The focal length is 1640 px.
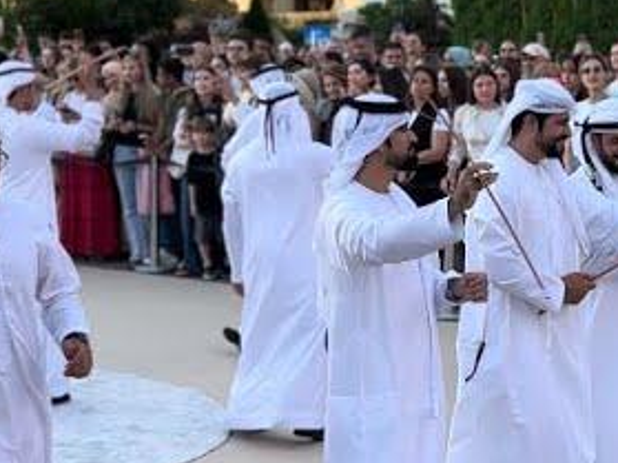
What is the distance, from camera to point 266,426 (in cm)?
875

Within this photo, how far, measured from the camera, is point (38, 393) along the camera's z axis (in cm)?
534

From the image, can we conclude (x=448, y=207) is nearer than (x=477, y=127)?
Yes

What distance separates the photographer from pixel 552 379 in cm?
612

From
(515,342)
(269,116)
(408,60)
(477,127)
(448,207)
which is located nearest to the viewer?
(448,207)

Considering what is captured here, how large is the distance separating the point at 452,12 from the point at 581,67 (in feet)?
40.3

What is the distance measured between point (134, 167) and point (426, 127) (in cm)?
435

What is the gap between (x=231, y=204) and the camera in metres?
10.0

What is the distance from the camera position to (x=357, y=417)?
5431 mm

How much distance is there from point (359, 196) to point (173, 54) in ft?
37.0

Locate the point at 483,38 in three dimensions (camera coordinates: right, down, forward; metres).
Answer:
(2.38, -2.62, 22.28)

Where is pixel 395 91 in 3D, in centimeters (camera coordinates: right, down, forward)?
(62, -101, 1183)

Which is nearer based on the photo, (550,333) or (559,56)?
(550,333)

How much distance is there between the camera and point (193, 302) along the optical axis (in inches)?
530

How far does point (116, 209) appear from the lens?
625 inches

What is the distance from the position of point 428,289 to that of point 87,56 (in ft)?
35.8

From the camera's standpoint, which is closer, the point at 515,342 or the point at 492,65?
the point at 515,342

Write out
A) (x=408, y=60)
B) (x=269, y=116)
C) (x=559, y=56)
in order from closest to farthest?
1. (x=269, y=116)
2. (x=408, y=60)
3. (x=559, y=56)

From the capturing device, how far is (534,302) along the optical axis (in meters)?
6.04

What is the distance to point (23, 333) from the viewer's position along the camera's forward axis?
5314 mm

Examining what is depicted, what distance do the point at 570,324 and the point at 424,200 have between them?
5581 mm

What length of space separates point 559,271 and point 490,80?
19.8 feet

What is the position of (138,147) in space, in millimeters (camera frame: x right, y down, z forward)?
(-1557, -770, 15089)
